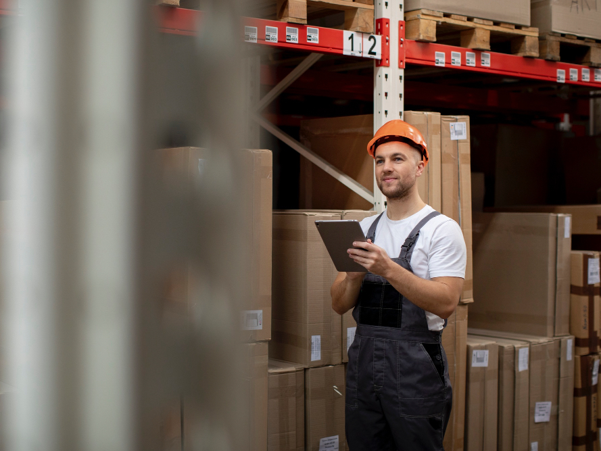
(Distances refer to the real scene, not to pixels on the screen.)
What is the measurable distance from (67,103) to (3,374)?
0.15m

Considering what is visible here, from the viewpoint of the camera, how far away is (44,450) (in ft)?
1.10

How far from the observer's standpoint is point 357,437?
263cm

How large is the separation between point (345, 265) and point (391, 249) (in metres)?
0.24

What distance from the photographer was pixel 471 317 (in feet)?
14.3

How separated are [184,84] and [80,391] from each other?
0.56 feet

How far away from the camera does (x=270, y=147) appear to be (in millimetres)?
352

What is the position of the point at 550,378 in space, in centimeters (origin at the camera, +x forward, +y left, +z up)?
(397, -153, -94)

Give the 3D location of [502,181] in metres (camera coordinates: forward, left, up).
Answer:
(4.85, -1.52, 0.33)

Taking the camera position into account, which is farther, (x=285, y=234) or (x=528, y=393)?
(x=528, y=393)

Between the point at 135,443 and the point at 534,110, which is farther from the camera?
the point at 534,110

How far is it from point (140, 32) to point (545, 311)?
402cm

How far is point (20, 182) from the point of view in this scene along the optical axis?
329mm

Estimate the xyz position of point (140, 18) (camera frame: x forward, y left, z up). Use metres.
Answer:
(0.34, 0.08, 0.11)

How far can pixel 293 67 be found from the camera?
14.4ft

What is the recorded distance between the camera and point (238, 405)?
1.17ft

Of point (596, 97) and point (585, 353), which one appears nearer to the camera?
point (585, 353)

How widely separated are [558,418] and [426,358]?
6.50 feet

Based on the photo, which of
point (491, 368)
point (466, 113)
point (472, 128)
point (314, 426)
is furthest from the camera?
point (466, 113)

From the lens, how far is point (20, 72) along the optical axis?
1.09 ft

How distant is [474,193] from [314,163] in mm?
1361

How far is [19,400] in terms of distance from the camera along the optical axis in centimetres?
33

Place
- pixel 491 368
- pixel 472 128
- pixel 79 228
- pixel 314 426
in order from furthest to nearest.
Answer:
pixel 472 128, pixel 491 368, pixel 314 426, pixel 79 228
